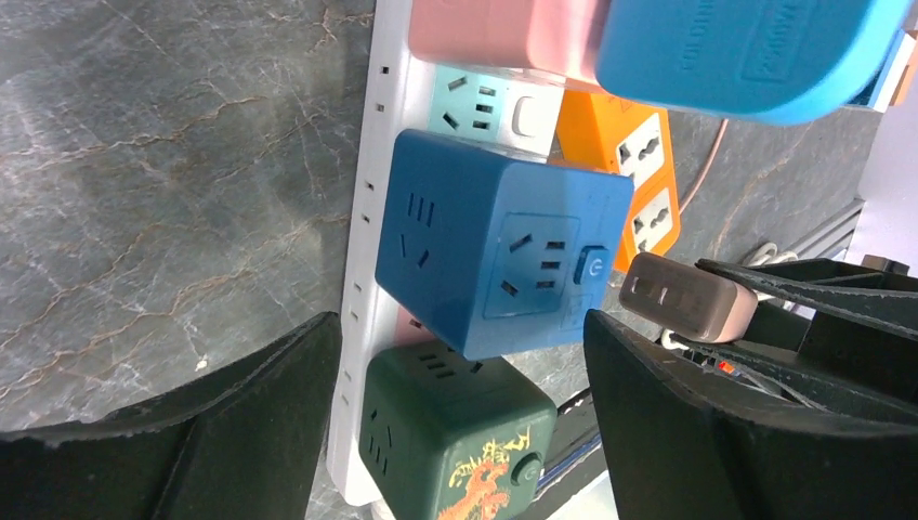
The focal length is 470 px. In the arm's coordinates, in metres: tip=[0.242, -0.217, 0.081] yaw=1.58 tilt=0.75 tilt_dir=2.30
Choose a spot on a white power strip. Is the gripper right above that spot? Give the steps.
White power strip: pixel (400, 78)
Spot straight below the gripper: (460, 320)
Offset right in the picture: about 0.007 m, after correcting for the viewing angle (in raw pixels, the point is left of the landing spot)
Offset up in the picture: about 0.071 m
Picture right, in the arm's axes = (cos(yaw), sin(yaw)) = (cos(1.58), sin(1.58)) = (-0.009, 1.000)
Picture up, in the arm's axes = (-sin(yaw), cos(yaw)) = (-1.000, -0.009)
Move = offset right * picture right + offset up * picture up = 0.007 * (-0.009, 1.000) + 0.071 * (-1.000, -0.009) = (-0.071, 0.006) m
Goal = tip + move = (0.242, -0.217) + (-0.071, 0.006) = (0.171, -0.211) m
Length of the move = sqrt((-0.071)^2 + 0.006^2) = 0.071 m
Lined up (within 0.02 m)? 0.071 >= 0.02, so no
